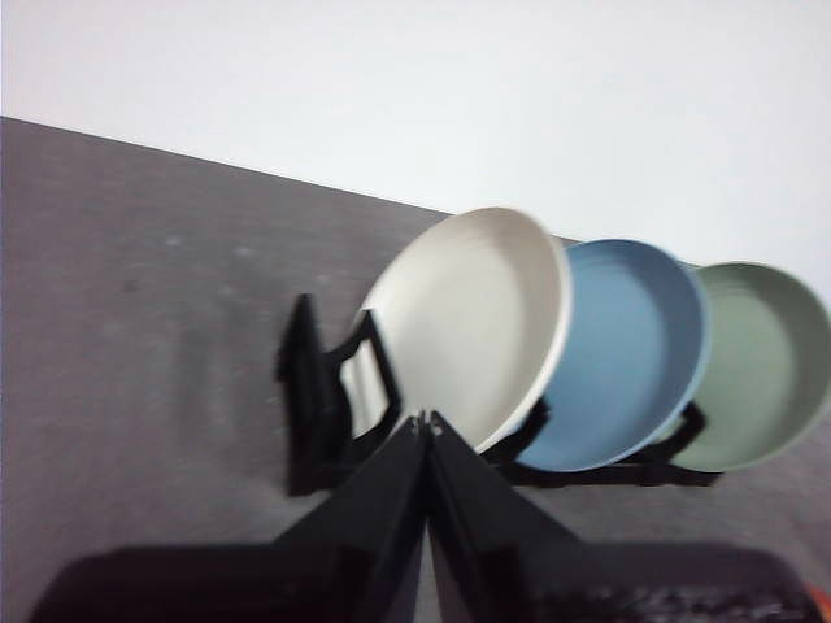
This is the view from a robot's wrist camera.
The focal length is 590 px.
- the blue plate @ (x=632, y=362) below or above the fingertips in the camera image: Above
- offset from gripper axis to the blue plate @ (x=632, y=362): Right 6.2 inches / down 4.9 inches
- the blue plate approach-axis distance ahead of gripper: 12.1 inches
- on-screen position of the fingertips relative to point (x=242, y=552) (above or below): Above
